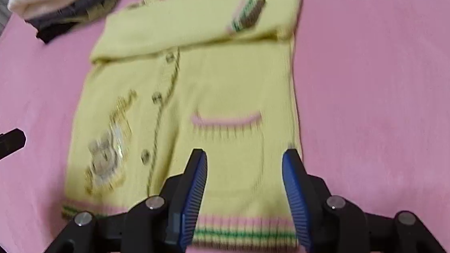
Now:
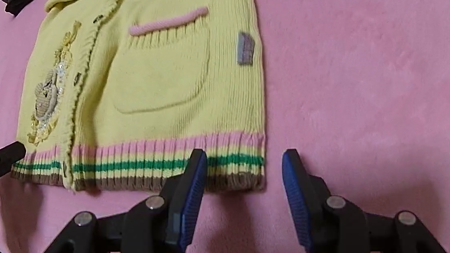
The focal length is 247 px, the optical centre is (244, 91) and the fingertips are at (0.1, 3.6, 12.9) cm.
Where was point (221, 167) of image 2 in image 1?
[272, 240]
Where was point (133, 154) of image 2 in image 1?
[202, 225]
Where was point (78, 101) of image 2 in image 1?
[151, 180]
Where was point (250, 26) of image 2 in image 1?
[295, 136]
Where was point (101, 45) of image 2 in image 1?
[165, 128]
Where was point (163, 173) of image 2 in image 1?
[228, 240]
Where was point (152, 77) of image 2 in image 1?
[217, 168]
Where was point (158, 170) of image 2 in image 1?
[224, 237]
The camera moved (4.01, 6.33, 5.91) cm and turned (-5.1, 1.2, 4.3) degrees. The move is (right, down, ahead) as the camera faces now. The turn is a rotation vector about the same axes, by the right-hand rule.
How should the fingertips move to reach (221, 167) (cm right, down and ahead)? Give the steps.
In image 1: (272, 240)
Lens distortion: too large to triangulate
Depth ≈ 13.1 cm
Right of the camera ≈ -1.3 cm
Down from the camera ≈ 4.2 cm
Offset = (right, down, depth) - fingertips = (-1.3, 4.2, 13.1) - (0.1, 3.6, 12.9) = (-1.4, 0.6, 0.2) cm
If I closed now, would that point be between the fingertips? yes
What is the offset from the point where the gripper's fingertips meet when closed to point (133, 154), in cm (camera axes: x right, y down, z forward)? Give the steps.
In image 1: (202, 225)
Lens distortion: too large to triangulate
Depth ≈ 14.9 cm
Right of the camera ≈ -7.4 cm
Down from the camera ≈ 4.3 cm
Offset = (right, down, depth) - fingertips = (-7.4, 4.3, 14.9) - (0.1, 3.6, 12.9) = (-7.5, 0.7, 2.0) cm
If I closed now, would that point be between the fingertips? no
